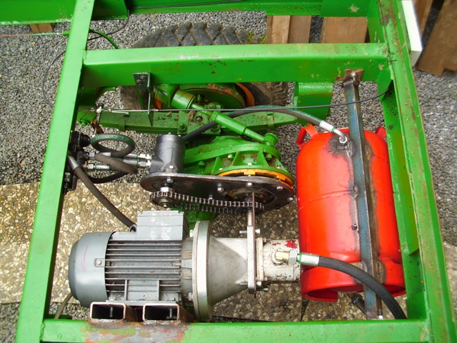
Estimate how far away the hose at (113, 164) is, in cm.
124.6
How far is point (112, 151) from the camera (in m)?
1.262
